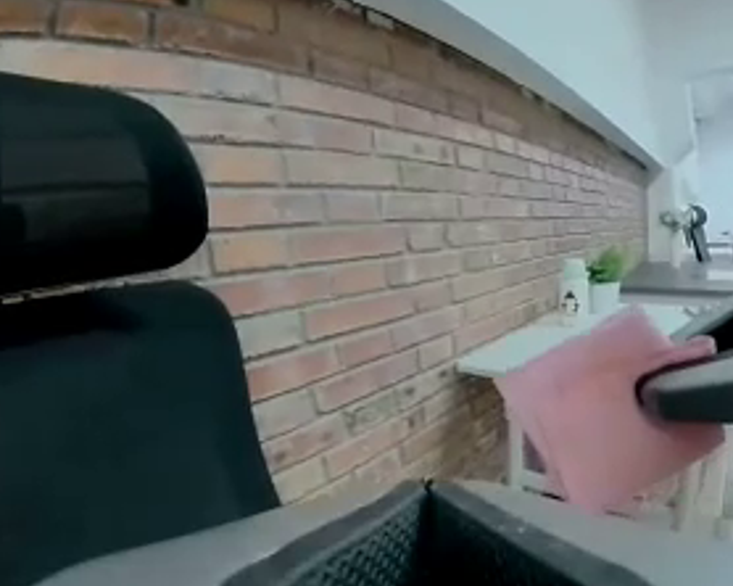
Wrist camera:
the spot at 671,77 camera range: 204.4 cm.
the spot at 296,246 camera range: 61.7 cm.
the spot at 678,201 camera range: 214.0 cm.
the spot at 254,249 camera range: 57.2 cm.
the spot at 141,43 camera range: 44.3 cm.
